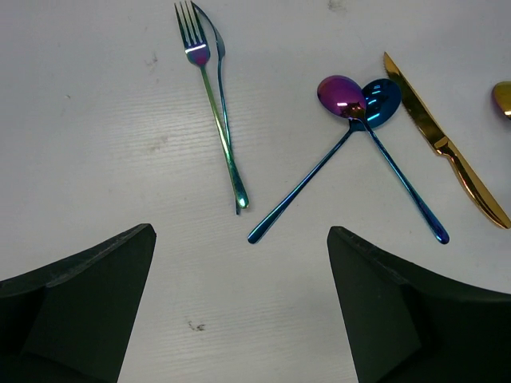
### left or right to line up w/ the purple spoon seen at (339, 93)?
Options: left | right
right

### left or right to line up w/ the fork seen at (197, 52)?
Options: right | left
left

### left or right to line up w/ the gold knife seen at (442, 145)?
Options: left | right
right

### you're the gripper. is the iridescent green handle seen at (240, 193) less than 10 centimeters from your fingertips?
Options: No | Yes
No

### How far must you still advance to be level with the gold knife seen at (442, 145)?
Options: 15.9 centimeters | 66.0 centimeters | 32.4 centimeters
15.9 centimeters

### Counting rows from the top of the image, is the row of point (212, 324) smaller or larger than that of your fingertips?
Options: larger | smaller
larger

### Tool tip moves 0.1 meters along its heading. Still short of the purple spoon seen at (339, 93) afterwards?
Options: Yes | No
Yes

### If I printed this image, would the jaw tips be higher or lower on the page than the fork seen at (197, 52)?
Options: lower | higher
lower

